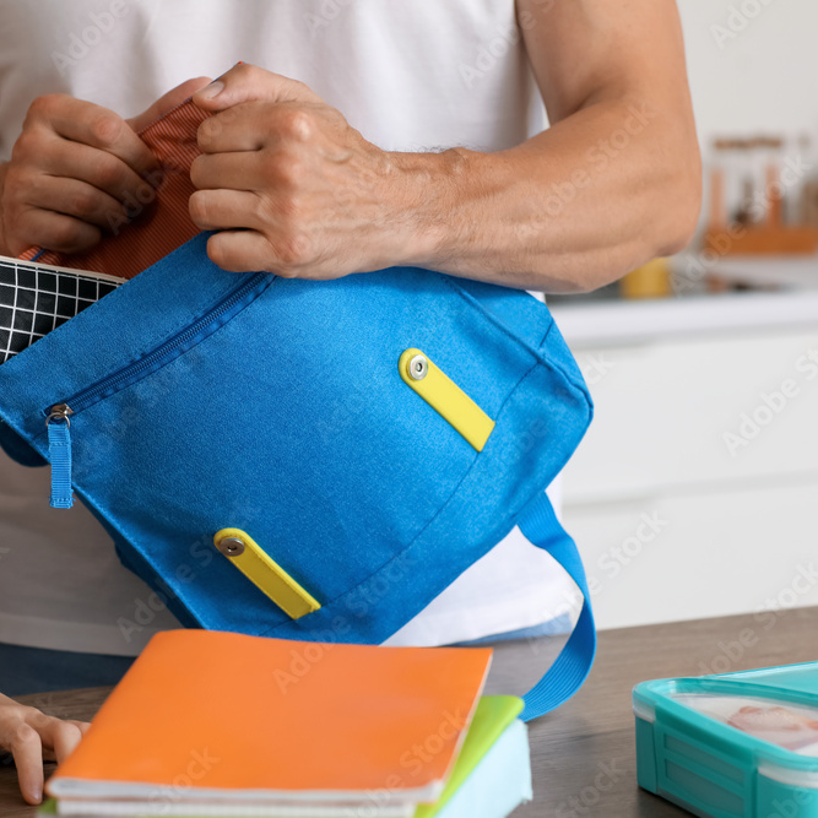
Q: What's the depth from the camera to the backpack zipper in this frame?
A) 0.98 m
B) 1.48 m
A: A
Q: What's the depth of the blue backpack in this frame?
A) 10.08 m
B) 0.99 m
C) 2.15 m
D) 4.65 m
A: B
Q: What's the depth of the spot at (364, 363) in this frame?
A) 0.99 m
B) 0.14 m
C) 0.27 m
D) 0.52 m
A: A
